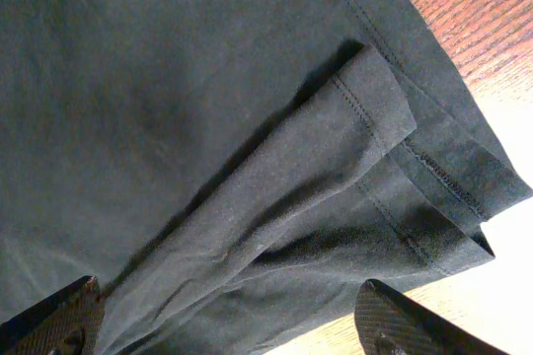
After going 0.3 meters forward, am I still short of the fabric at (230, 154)?
No.

